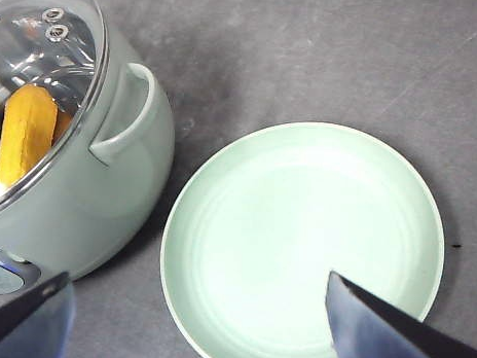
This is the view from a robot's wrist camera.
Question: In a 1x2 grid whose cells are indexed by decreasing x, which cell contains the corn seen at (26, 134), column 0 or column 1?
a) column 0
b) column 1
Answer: b

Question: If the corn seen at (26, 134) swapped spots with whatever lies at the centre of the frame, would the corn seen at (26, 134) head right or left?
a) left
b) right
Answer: b

